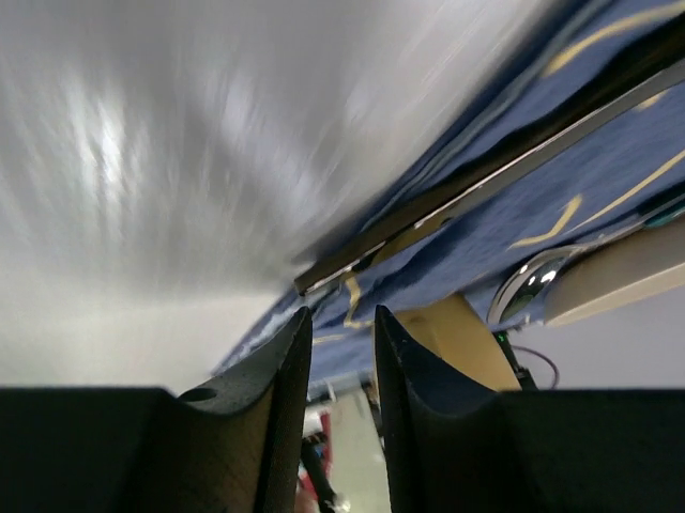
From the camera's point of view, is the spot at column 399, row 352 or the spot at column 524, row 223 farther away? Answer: Of the two, the spot at column 524, row 223 and the spot at column 399, row 352, the farther is the spot at column 524, row 223.
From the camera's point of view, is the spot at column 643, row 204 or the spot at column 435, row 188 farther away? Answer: Of the two, the spot at column 435, row 188 and the spot at column 643, row 204, the farther is the spot at column 643, row 204.
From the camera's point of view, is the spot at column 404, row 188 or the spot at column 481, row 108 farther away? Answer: Of the two, the spot at column 481, row 108 and the spot at column 404, row 188, the farther is the spot at column 404, row 188.
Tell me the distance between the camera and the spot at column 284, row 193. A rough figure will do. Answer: The spot at column 284, row 193 is at a depth of 3 inches.
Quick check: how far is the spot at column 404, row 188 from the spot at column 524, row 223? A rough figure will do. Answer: The distance from the spot at column 404, row 188 to the spot at column 524, row 223 is 2 inches.
